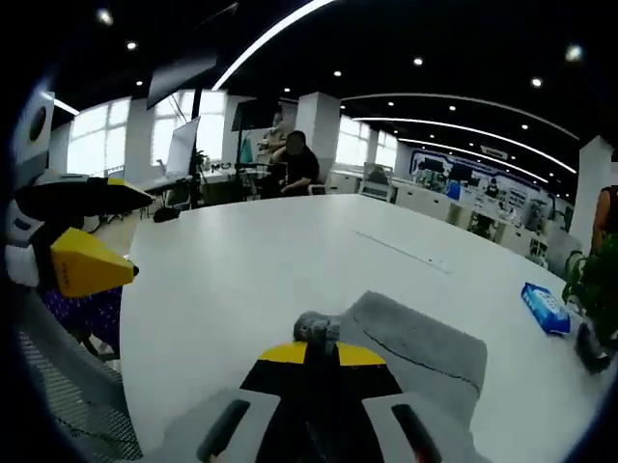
Input: Distance of the towel located at (415,338) from the lens? [cm] No need to be exact. Leave out the unit.
Output: 17
Input: How far away does the surface at (379,276) sit from the point where this was shot? [cm] No need to be exact. Leave out the unit.
Output: 36
Input: How far is the seated person located at (297,169) from where the picture was taken? [cm] No need to be exact. Leave out the unit.
Output: 201
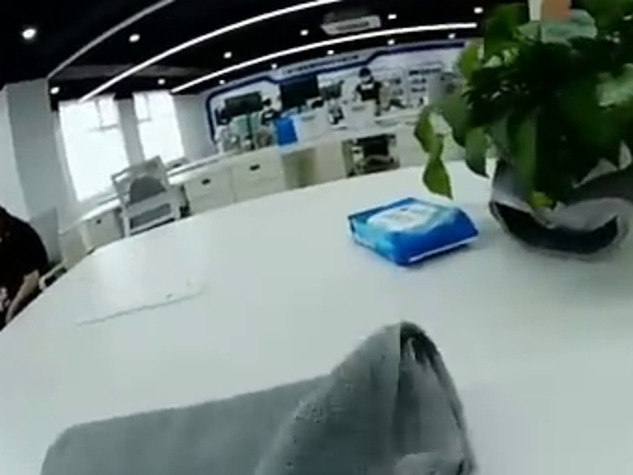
Input: Distance of the blue wipes pack located at (410,226) from the lens? [cm] No need to be exact. Leave out the unit.
Output: 46
Input: How far away does the surface at (172,438) sit from the point where this was shot? [cm] No need to be exact. Leave out the unit.
Output: 25
Input: How far is the potted plant located at (574,105) from where the picture was taken? [cm] No need to be exact. Leave out the unit.
Output: 27
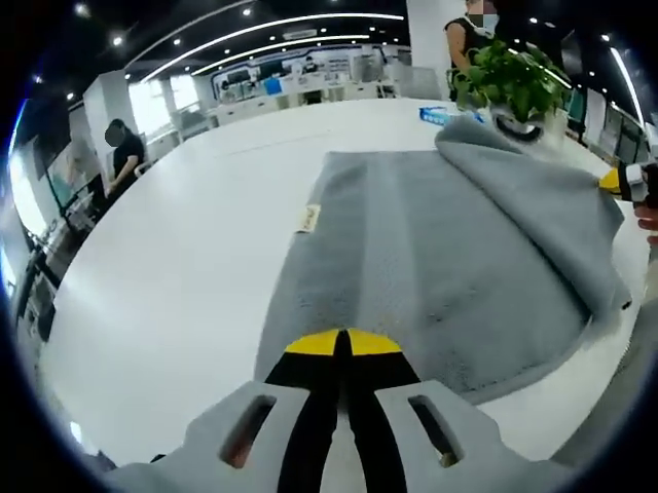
Input: Distance of the surface at (339,286) from the lens? [cm] No need to be exact. Leave out the unit.
Output: 15
Input: How far away does the gray towel located at (432,247) sit from the point where this was shot? [cm] No need to be exact. Leave out the unit.
Output: 16
Input: How far is the wide white table located at (175,267) from where the picture was taken? [cm] No need to be exact. Leave out the unit.
Output: 18
